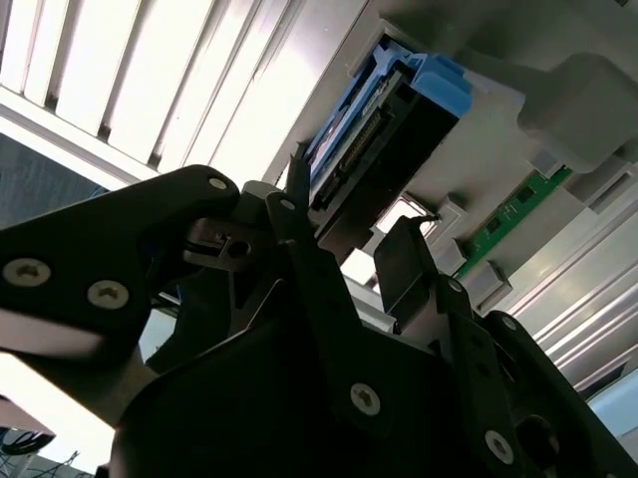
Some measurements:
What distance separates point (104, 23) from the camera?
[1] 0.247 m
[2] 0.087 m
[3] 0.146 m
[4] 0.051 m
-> [1] 0.247 m
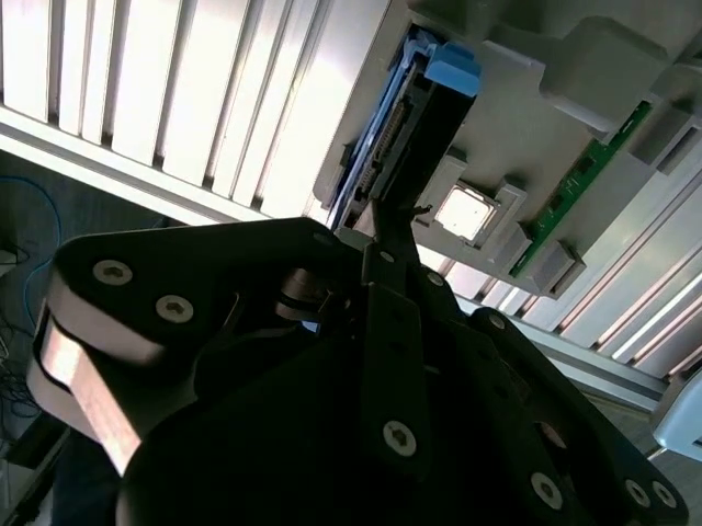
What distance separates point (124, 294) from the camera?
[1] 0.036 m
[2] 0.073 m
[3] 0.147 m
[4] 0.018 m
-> [2] 0.073 m
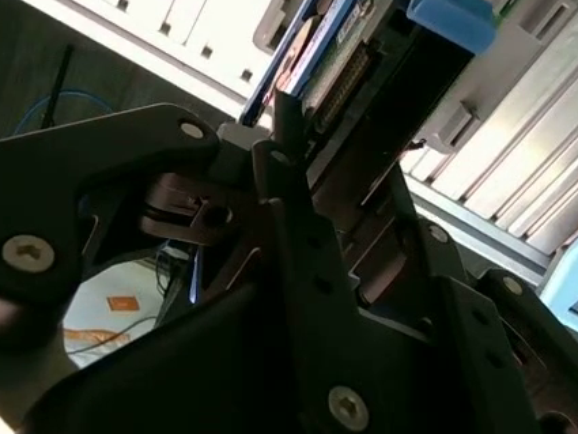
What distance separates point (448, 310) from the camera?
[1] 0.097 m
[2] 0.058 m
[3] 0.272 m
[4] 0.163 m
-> [1] 0.097 m
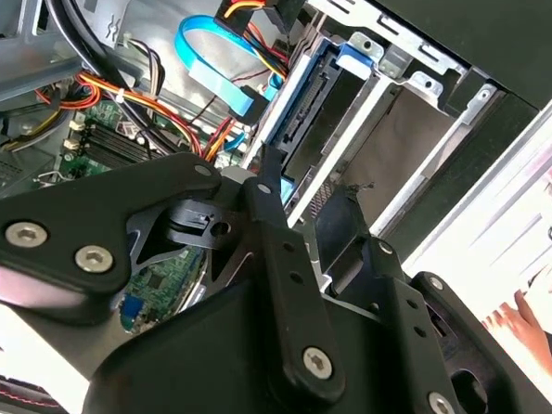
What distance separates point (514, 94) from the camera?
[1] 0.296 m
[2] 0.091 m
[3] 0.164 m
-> [3] 0.164 m
